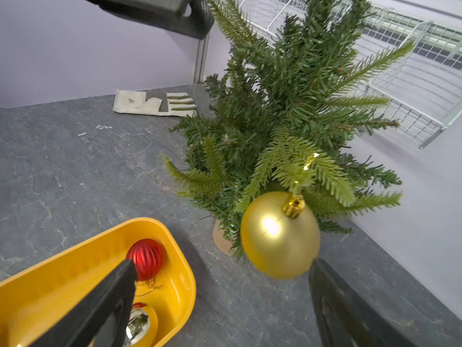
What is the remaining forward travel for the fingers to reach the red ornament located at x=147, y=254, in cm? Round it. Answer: I'd say 16 cm.
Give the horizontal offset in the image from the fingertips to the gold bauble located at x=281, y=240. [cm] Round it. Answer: 4 cm right.
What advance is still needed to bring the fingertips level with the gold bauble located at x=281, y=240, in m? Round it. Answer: 0.03 m or so.
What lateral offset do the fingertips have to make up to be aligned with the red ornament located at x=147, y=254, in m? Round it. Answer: Best guess: 0.11 m left.
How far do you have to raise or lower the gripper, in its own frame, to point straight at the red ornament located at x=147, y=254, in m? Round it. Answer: The gripper should go 0.18 m down.
